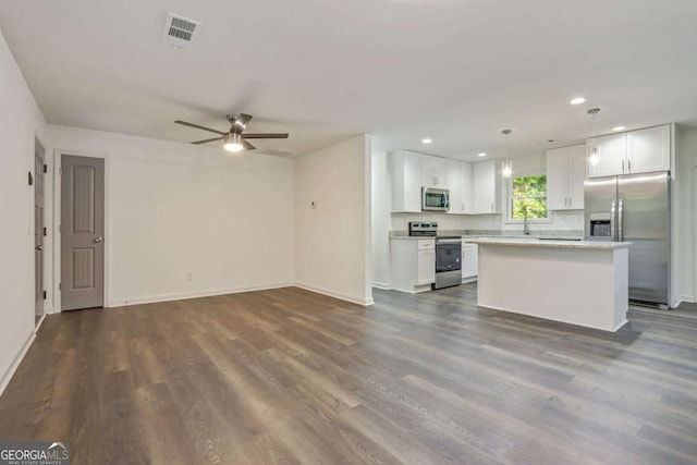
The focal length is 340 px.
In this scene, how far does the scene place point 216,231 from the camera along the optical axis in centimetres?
575

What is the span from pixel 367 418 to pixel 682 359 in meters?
2.83

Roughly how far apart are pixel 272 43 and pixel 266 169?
3.91m

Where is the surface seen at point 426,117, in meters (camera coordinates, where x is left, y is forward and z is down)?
(-0.98, 4.27, -1.45)

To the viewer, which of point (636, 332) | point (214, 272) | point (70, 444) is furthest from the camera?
point (214, 272)

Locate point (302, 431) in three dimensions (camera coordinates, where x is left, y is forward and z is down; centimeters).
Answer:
(26, 190, 111)

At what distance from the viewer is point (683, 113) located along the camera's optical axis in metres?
4.16

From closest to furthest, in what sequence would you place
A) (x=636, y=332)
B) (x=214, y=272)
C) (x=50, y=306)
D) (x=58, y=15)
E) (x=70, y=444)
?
(x=70, y=444) → (x=58, y=15) → (x=636, y=332) → (x=50, y=306) → (x=214, y=272)

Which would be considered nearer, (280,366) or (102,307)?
(280,366)

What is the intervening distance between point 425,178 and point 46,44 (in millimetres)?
5428

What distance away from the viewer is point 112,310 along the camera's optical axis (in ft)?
15.2

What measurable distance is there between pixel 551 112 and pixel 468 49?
6.83 ft

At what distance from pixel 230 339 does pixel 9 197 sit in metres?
2.14

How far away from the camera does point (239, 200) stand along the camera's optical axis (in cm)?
598

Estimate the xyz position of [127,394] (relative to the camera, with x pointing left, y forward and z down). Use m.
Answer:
(1.51, 2.32, 1.11)

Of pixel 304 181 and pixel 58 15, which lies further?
pixel 304 181

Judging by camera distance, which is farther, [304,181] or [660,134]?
[304,181]

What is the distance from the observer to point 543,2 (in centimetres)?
209

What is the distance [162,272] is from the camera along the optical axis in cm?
525

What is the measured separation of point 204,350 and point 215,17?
2.73m

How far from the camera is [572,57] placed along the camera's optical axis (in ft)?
9.03

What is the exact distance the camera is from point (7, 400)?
2.24 meters

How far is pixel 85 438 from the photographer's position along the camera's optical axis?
1828 millimetres
